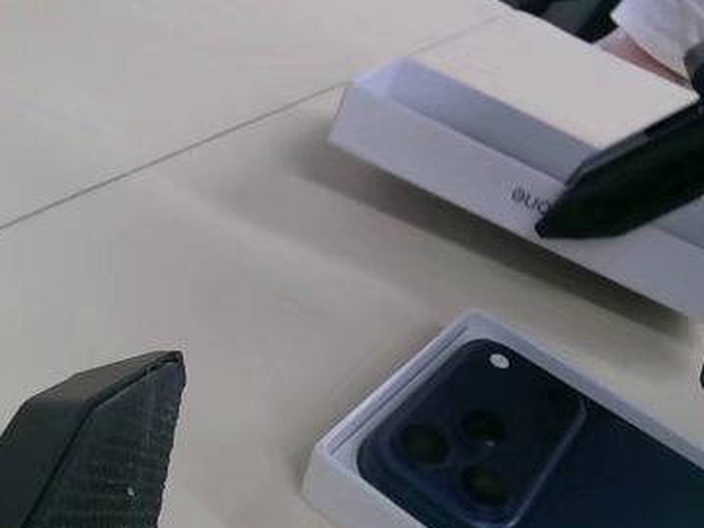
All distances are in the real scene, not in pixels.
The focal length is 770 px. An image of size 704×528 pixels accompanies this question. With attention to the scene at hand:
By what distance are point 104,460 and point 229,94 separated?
0.305 m

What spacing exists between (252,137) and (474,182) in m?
0.102

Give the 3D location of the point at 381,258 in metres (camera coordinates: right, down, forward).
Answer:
(0.011, -0.002, 0.289)

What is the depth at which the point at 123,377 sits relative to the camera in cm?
8.7

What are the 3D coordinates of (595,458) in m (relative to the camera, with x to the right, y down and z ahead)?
(0.068, 0.055, 0.211)

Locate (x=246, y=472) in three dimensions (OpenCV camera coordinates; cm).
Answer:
(-2.7, 5.4, 19.9)

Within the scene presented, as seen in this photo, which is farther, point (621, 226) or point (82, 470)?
point (621, 226)

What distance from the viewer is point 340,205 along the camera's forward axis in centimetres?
31.2

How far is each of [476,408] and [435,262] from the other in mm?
92

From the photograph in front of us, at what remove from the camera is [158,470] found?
92mm

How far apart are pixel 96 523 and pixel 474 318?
18.6 cm

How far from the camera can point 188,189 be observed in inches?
11.60

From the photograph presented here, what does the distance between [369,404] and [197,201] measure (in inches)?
4.70

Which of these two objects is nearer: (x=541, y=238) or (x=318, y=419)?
(x=318, y=419)

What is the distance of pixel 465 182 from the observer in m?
0.295

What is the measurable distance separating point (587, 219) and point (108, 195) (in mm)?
171

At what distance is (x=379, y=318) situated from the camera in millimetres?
262

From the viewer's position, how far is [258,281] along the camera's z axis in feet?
0.859

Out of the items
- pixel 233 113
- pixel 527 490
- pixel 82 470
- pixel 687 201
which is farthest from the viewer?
pixel 233 113

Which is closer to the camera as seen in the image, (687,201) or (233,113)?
(687,201)

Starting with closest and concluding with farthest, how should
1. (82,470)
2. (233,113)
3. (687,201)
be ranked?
(82,470)
(687,201)
(233,113)

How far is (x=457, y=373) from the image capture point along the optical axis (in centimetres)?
22.4

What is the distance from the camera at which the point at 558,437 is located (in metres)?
0.213
